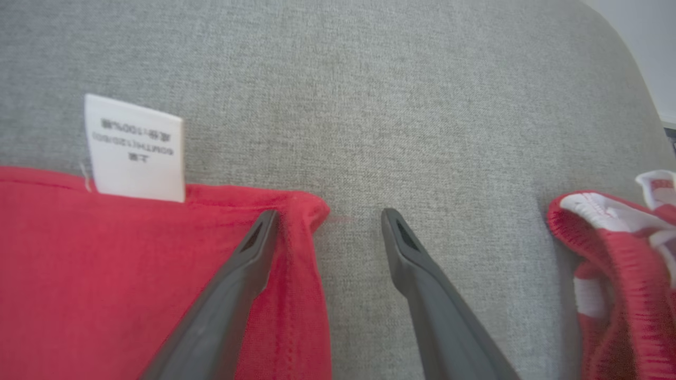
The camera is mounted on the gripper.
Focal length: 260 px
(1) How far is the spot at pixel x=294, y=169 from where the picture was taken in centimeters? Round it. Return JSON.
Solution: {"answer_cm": 11}
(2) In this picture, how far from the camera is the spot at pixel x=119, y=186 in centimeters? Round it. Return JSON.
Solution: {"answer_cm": 10}
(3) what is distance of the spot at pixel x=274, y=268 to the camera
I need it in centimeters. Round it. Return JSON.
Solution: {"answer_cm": 10}
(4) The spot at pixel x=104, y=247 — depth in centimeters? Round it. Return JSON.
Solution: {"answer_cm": 9}
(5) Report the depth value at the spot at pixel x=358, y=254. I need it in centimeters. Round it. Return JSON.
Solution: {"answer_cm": 11}
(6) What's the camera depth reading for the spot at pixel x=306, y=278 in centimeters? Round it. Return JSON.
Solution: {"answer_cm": 10}
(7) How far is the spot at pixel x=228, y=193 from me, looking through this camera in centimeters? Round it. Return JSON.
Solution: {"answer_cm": 10}
